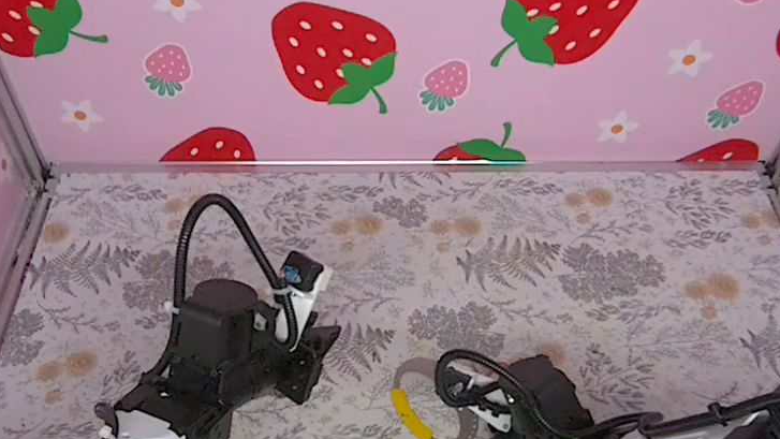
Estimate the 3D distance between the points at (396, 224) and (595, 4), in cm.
41.4
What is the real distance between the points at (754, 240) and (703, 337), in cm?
20.6
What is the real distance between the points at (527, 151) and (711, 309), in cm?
37.4
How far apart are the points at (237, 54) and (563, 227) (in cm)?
54.3
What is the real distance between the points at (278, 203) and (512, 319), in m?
0.395
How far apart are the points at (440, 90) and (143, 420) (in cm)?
71.9
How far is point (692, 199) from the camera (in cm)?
120.6
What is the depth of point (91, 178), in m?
1.228
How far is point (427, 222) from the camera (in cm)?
117.5
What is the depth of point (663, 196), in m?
1.216
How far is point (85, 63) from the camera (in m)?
1.115
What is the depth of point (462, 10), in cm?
107.2
